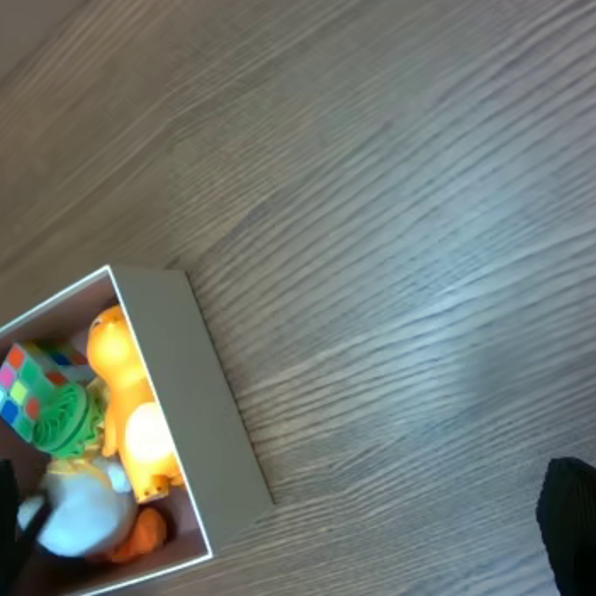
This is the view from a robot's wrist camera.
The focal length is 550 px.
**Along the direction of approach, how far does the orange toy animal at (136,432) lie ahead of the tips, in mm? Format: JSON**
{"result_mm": 224}

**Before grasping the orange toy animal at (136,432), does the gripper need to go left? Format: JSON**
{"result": true}

